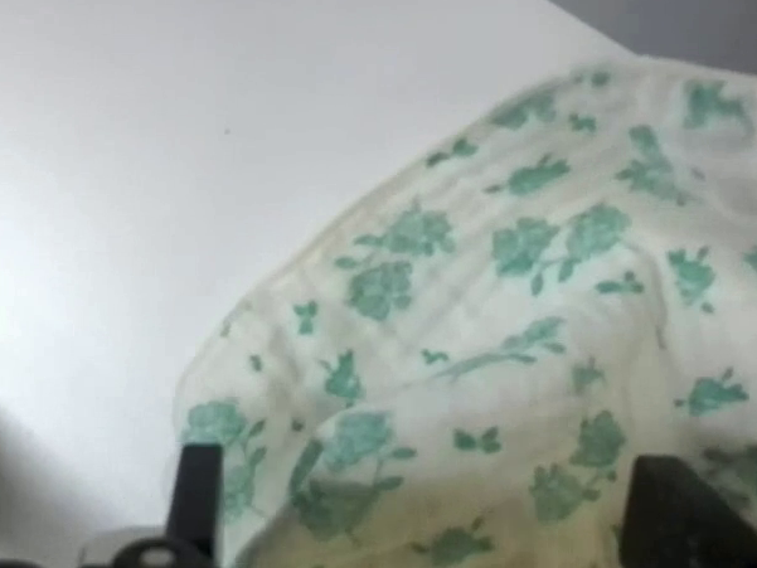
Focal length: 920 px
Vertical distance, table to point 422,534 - 30 millimeters.
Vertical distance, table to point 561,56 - 0 millimeters.
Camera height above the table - 202 millimeters.
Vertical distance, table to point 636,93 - 42 millimeters.
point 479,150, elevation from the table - 23 millimeters.
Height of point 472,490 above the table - 28 millimeters.
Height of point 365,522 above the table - 36 millimeters.
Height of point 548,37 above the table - 0 millimeters.
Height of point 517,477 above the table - 24 millimeters.
